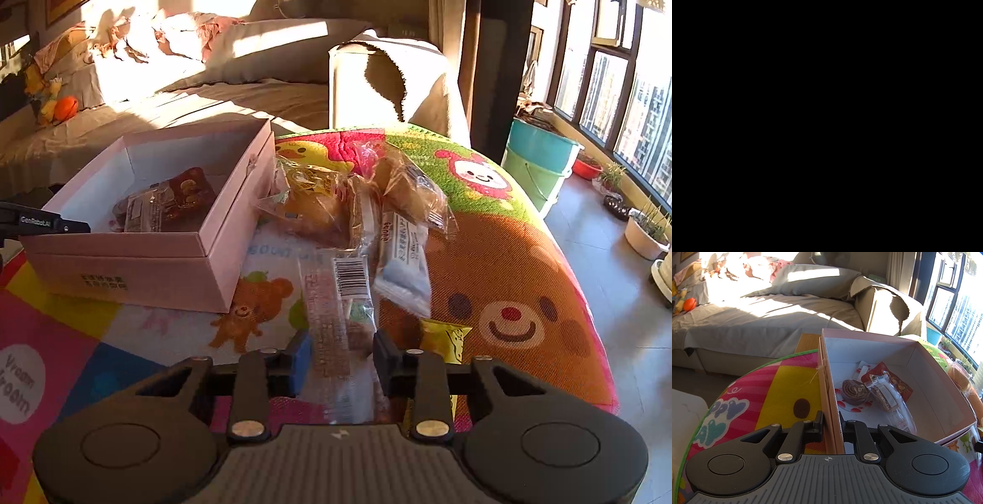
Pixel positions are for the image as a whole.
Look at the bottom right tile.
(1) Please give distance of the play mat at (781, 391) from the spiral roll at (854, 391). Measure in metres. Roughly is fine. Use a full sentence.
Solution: The distance from the play mat at (781, 391) to the spiral roll at (854, 391) is 0.10 m.
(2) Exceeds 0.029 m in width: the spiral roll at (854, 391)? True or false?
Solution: true
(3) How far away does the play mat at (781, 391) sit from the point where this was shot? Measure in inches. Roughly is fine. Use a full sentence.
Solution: Seen from the camera, the play mat at (781, 391) lies at a depth of 8 in.
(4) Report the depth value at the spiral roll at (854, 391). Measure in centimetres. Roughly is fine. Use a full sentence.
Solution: The range from the camera to the spiral roll at (854, 391) is 20 cm.
